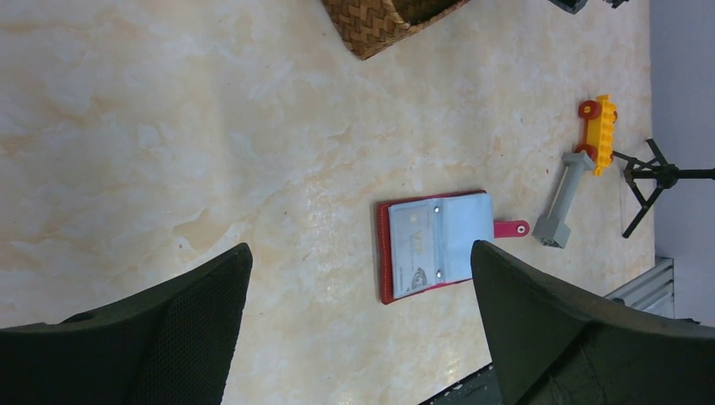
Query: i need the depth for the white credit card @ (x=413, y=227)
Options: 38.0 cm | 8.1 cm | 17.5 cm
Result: 38.0 cm
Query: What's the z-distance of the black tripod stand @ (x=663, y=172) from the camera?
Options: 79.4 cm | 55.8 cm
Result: 55.8 cm
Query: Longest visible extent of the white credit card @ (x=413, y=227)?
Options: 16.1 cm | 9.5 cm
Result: 9.5 cm
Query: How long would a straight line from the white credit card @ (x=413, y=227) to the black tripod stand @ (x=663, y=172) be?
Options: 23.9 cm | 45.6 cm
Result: 45.6 cm
